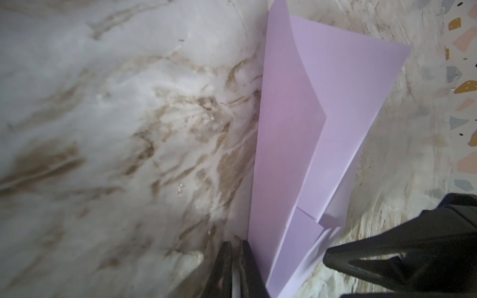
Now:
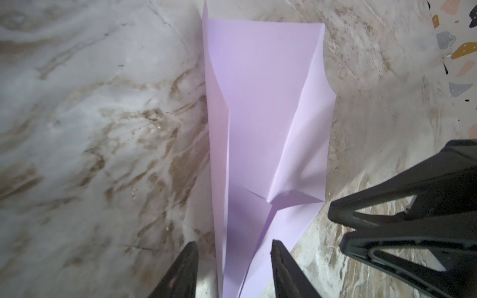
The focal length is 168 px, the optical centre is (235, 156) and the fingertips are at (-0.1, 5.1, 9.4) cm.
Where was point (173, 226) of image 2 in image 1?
[215, 230]
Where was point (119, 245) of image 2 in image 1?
[160, 248]
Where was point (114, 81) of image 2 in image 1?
[173, 57]
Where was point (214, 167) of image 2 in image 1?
[263, 172]
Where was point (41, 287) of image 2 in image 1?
[72, 290]
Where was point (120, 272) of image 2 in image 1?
[157, 278]
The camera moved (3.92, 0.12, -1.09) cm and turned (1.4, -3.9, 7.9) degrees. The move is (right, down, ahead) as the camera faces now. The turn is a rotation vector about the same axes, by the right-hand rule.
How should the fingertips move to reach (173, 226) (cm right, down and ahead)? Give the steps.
In image 1: (215, 230)
Lens distortion: small
Without the rotation = (215, 230) rotated by (-1.4, 3.9, -7.9) degrees = (237, 236)
Parallax in x = 237 − 173 = 64 px
Pixels from centre = 237 − 235 = 2 px
Depth = (focal length × move right − pixels from centre × move ahead) ÷ parallax = (168 × 3.92 − 2 × (-1.09)) ÷ 64 = (658.56 − (-2.18)) ÷ 64 = 660.74 ÷ 64 = 10.3 cm
Right of the camera ≈ -3.8 cm
Down from the camera ≈ 4.0 cm
Offset = (right, down, depth) − fingertips = (-3.8, 4.0, 10.3) − (-0.1, 5.1, 9.4) = (-3.7, -1.1, 0.9) cm
Would the fingertips close on that exact spot? maybe
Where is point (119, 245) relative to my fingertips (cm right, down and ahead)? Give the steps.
In image 1: (160, 248)
Lens distortion: small
Without the rotation = (160, 248) rotated by (-1.4, 3.9, -7.9) degrees = (186, 260)
Parallax in x = 186 − 119 = 67 px
Pixels from centre = 186 − 235 = -49 px
Depth = (focal length × move right − pixels from centre × move ahead) ÷ parallax = (168 × 3.92 − (-49) × (-1.09)) ÷ 67 = (658.56 − 53.41) ÷ 67 = 605.15 ÷ 67 = 9.0 cm
Right of the camera ≈ -6.2 cm
Down from the camera ≈ 4.5 cm
Offset = (right, down, depth) − fingertips = (-6.2, 4.5, 9.0) − (-0.1, 5.1, 9.4) = (-6.1, -0.6, -0.4) cm
Would the fingertips close on that exact spot? no
